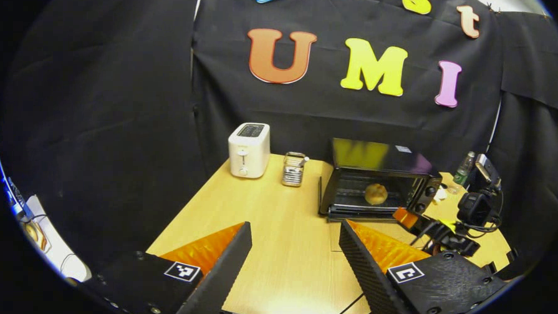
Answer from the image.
(1) Give a pixel on the pale wooden table, and its distance along the optical axis in millimeters.
Solution: <277, 236>, 458 mm
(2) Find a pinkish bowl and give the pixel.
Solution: I can't see the pinkish bowl here.
(3) What's the z-distance of the point at <169, 44> from the camera?
Solution: Somewhere near 577 mm.
(4) What's the range from the camera to the point at <192, 218>?
Solution: 476 mm from the camera.
